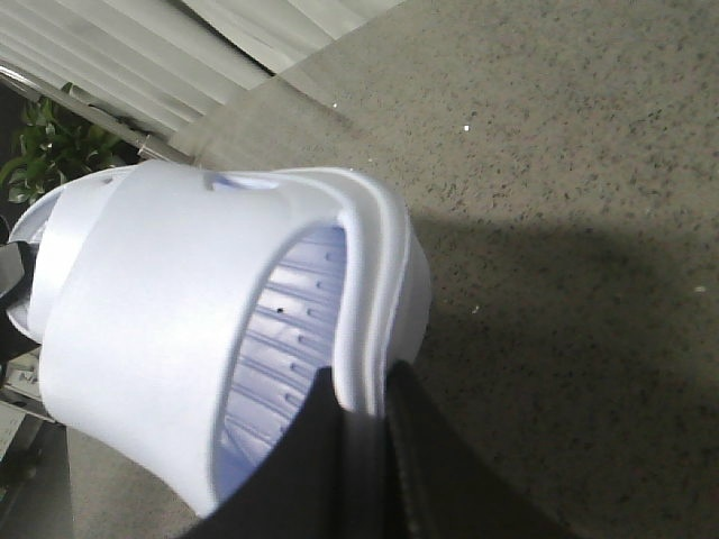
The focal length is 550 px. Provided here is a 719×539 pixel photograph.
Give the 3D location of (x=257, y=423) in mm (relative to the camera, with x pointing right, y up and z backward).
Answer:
(-27, -43, -142)

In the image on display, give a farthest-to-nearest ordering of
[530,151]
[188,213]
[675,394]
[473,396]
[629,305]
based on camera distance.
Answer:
[530,151], [473,396], [629,305], [675,394], [188,213]

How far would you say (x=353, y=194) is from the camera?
122 mm

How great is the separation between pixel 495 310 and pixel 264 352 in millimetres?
139

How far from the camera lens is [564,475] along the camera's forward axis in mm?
193

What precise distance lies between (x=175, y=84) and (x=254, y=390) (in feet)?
3.68

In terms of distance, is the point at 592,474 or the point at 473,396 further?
the point at 473,396

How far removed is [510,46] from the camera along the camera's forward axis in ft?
1.15

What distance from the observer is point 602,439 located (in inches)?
7.39

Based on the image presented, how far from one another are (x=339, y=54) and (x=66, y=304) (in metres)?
0.55

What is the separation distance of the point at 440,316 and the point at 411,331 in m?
0.16

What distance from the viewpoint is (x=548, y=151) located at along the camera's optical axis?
0.904ft

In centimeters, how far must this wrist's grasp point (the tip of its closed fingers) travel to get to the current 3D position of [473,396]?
13.6

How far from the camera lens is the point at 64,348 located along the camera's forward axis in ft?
0.48

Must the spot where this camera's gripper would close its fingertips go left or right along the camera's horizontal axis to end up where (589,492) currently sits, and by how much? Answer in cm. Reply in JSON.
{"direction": "right", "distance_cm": 7.4}

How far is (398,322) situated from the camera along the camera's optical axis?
0.10 metres

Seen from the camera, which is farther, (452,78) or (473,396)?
(452,78)

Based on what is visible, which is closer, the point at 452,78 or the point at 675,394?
the point at 675,394

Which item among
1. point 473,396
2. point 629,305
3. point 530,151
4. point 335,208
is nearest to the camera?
point 335,208

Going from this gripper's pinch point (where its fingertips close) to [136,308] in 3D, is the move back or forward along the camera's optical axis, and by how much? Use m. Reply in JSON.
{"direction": "forward", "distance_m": 0.019}

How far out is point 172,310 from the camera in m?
0.13

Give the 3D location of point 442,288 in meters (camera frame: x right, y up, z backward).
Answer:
(0.042, -0.016, -0.293)

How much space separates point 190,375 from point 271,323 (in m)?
0.03

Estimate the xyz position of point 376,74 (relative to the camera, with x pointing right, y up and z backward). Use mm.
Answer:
(12, 172, -516)

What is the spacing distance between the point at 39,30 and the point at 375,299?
1347 millimetres

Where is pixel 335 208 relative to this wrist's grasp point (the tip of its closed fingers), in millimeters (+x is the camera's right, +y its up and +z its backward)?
(-7, 43, -4)

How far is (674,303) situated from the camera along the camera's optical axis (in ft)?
0.62
